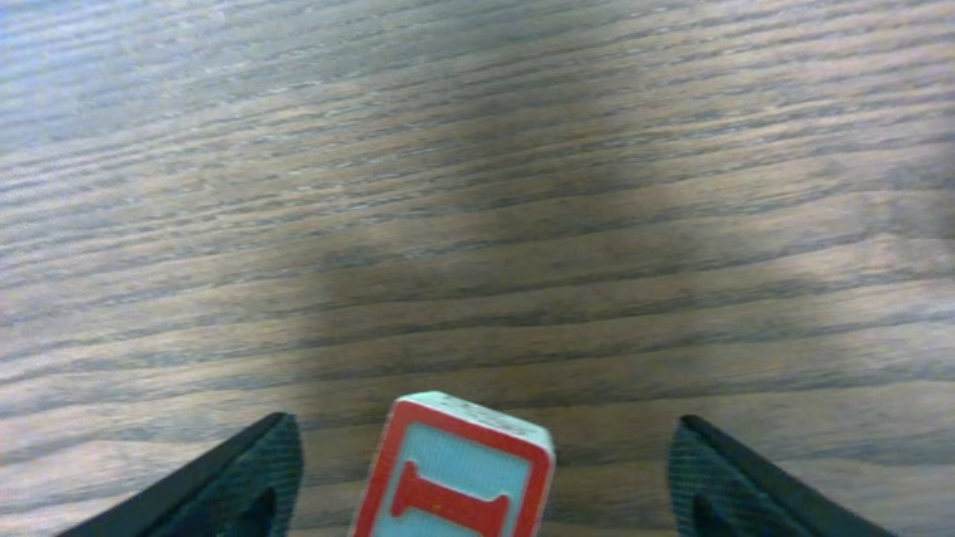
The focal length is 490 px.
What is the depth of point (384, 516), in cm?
8.4
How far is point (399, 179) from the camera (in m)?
0.131
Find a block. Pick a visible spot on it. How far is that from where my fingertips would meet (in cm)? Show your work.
Where the fingertips would meet: at (476, 440), depth ~ 9.5 cm
Block: at (463, 467), depth ~ 8.3 cm
Forward = object depth - fingertip depth = 8.3 - 9.5 = -1.2 cm
Right of the fingertips ~ -0.2 cm
Down from the fingertips ~ 0.1 cm
Total distance = sqrt(forward**2 + right**2 + down**2) = sqrt((-1.2)**2 + (-0.2)**2 + 0.1**2) = 1.2 cm
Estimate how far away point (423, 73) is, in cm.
13.7
